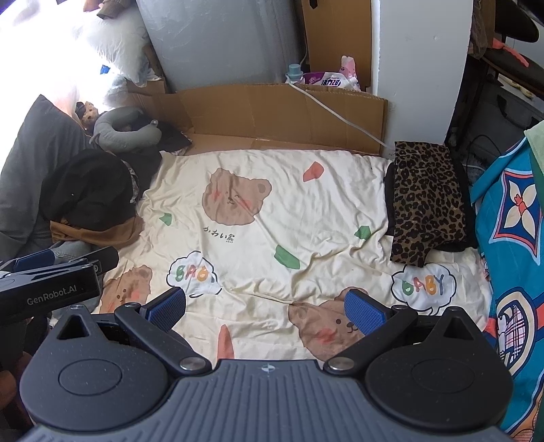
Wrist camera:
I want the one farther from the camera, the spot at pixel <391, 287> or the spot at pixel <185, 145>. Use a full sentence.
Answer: As for the spot at pixel <391, 287> and the spot at pixel <185, 145>, the farther away is the spot at pixel <185, 145>.
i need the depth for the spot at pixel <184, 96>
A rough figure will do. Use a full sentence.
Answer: Along the camera's viewing axis, the spot at pixel <184, 96> is 32 inches out.
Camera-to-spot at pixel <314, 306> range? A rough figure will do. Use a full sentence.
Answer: The depth of the spot at pixel <314, 306> is 21 inches.
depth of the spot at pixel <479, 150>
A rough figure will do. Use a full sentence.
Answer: Relative to the camera, the spot at pixel <479, 150> sits at a depth of 25 inches.
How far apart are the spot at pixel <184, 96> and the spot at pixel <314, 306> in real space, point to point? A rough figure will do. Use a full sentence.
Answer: The spot at pixel <184, 96> and the spot at pixel <314, 306> sit about 33 inches from each other.
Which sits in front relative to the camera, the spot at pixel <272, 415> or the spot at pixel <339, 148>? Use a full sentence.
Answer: In the depth comparison of the spot at pixel <272, 415> and the spot at pixel <339, 148>, the closer one is the spot at pixel <272, 415>.
